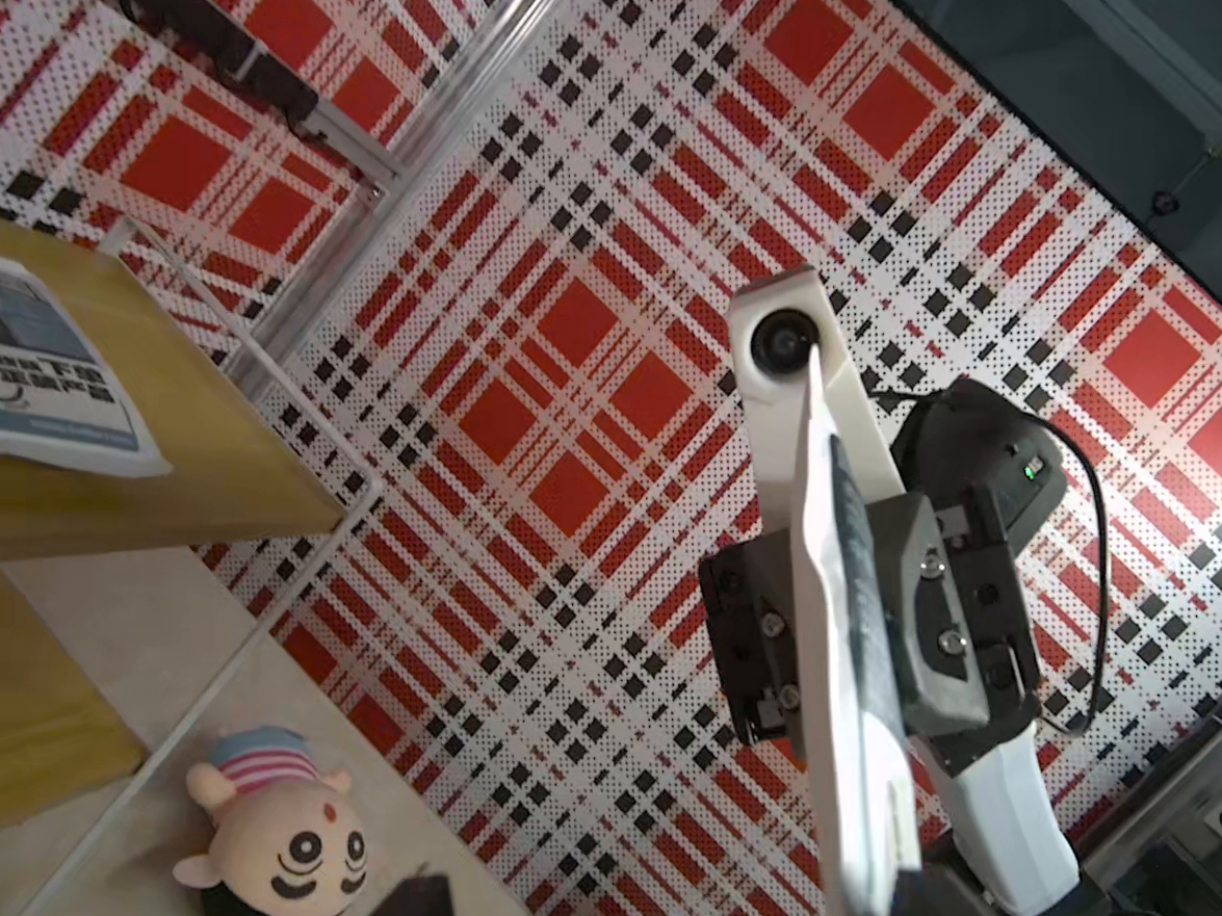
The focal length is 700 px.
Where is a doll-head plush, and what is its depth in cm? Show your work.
Pixel: (280, 872)
Edges: (193, 767), (339, 912)
Apparent size = √((339 − 193)² + (912 − 767)²) = 206 px
Actual size ≈ 15.1 cm
Depth = focal length × actual size / apparent size = 700 × 15.1 / 206 = 51.3 cm
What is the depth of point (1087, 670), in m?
0.742
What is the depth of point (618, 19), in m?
0.776
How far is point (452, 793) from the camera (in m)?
0.841
